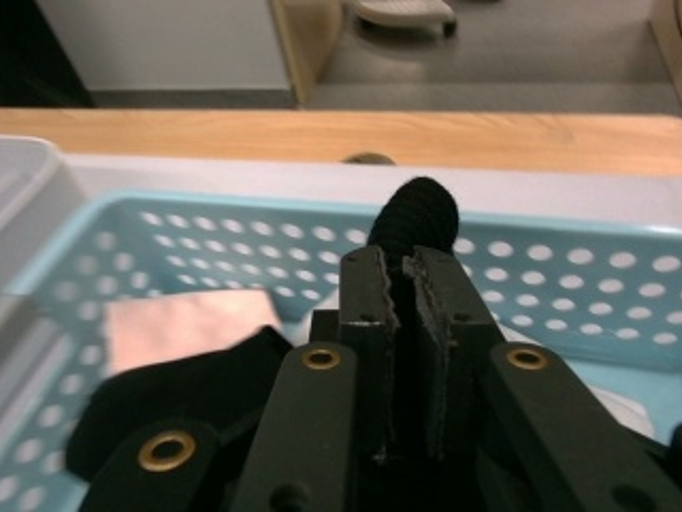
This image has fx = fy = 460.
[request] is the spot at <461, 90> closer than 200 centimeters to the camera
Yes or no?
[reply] Yes
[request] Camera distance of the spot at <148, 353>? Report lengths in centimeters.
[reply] Depth: 21.4 centimeters.
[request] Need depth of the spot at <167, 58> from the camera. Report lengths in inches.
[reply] About 58.7 inches from the camera.
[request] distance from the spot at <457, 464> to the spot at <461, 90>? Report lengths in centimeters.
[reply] Somewhere around 152.2 centimeters.
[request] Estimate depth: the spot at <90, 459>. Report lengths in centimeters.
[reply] The spot at <90, 459> sits about 17.0 centimeters away.
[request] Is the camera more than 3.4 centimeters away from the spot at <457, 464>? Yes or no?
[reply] Yes
